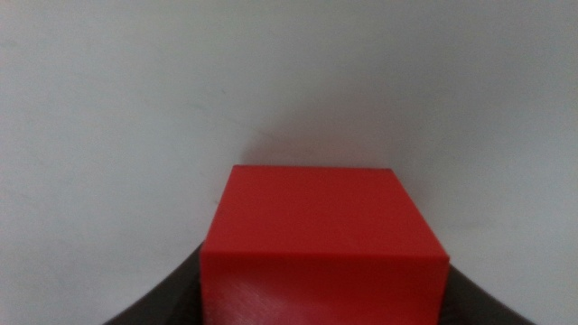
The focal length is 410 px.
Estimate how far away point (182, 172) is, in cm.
13.1
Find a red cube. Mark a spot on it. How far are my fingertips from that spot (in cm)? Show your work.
Where the fingertips would meet: at (308, 274), depth ≈ 11.9 cm
Red cube: at (322, 243), depth ≈ 8.6 cm
Forward = object depth − fingertip depth = 8.6 − 11.9 = -3.3 cm
Right of the fingertips ≈ 0.1 cm
Down from the fingertips ≈ -1.5 cm
Straight-line distance = √(forward² + right² + down²) = √((-3.3)² + 0.1² + (-1.5)²) = 3.6 cm
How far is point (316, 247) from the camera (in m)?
0.085
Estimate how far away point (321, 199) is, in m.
0.107
